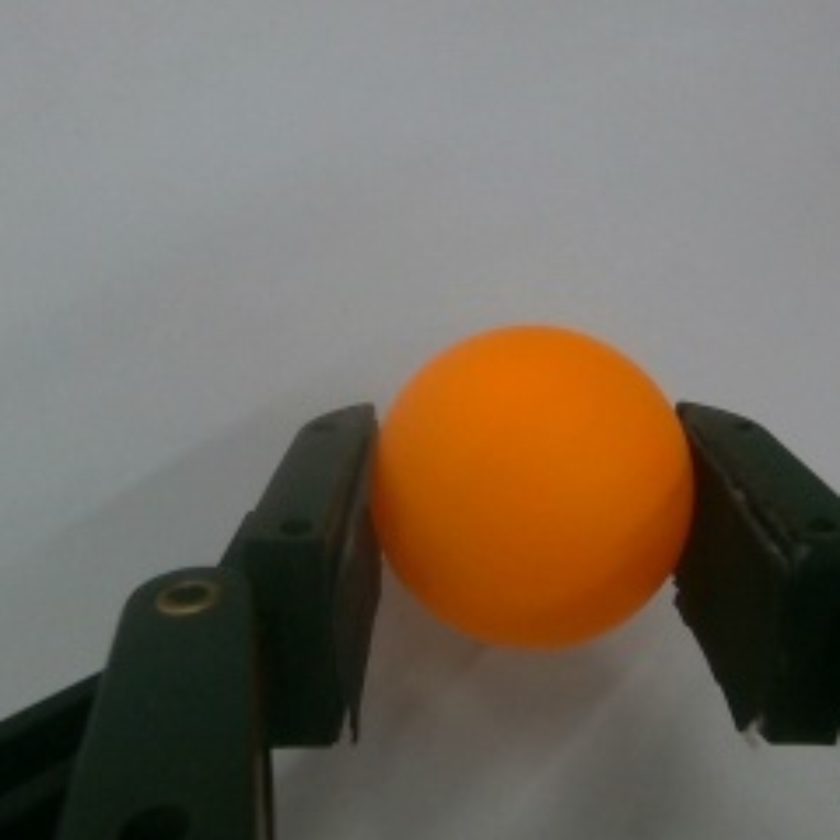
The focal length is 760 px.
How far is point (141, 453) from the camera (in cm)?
12.4
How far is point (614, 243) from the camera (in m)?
0.17
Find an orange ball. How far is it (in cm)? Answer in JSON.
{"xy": [530, 502], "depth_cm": 6.9}
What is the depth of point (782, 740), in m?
0.07
